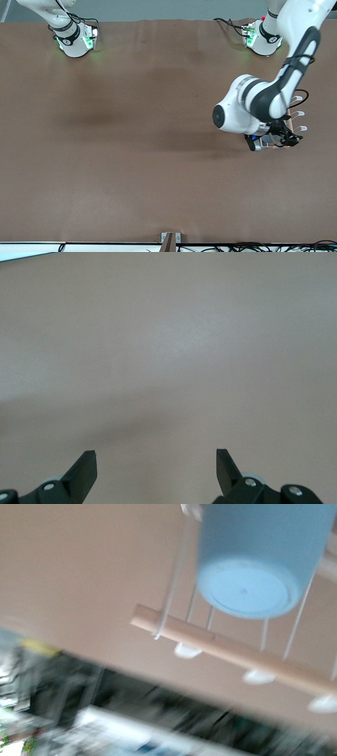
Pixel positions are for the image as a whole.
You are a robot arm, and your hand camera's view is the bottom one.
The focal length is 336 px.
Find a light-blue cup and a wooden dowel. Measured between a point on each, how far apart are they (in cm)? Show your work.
Light-blue cup: pixel (270, 528), depth ≈ 15.6 cm
Wooden dowel: pixel (270, 665), depth ≈ 21.5 cm
Offset across the image ≈ 7.0 cm
Depth offset = 21.5 - 15.6 = 5.9 cm
Total distance = √(offset across the image² + depth offset²) = √(7.0² + 5.9²) = 9.2 cm
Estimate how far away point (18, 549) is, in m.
0.501
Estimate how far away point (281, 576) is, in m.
0.158
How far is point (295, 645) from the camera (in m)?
0.522
